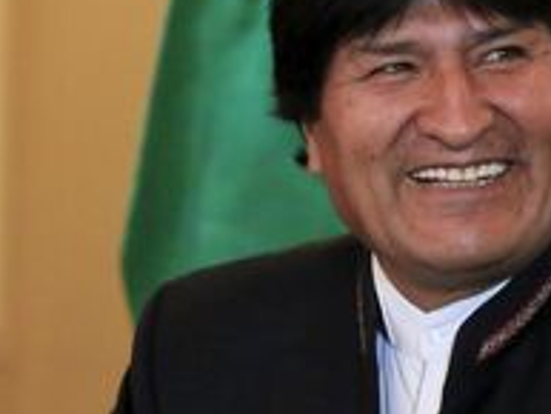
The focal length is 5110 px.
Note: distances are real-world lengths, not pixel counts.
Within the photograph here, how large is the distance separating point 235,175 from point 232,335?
2881 mm

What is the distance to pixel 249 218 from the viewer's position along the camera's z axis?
22.7ft

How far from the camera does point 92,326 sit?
27.2 ft

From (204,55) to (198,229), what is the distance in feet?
0.78

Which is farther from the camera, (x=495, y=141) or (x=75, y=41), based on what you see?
(x=75, y=41)

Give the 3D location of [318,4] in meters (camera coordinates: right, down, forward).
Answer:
(0.03, -0.15, 3.69)

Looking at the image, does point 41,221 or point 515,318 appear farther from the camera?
point 41,221

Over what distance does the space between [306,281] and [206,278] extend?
109mm

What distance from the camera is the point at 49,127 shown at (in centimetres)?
827

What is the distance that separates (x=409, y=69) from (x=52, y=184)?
4590mm

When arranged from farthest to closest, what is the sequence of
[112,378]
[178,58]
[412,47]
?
[112,378]
[178,58]
[412,47]

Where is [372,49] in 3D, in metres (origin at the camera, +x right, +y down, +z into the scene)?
(0.07, -0.11, 3.70)

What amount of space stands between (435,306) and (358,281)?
139 millimetres

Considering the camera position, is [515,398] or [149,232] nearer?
[515,398]

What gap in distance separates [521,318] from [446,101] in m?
0.23

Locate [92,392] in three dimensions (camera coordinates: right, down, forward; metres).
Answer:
(-0.29, 0.30, 8.28)

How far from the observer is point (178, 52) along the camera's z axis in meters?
7.03

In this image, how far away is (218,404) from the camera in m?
3.96

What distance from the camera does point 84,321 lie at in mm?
8286

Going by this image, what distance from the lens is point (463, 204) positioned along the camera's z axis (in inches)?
147

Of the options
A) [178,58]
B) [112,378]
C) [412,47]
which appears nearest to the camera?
[412,47]

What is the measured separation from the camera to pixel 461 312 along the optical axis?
388 cm

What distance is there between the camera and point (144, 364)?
13.3 feet
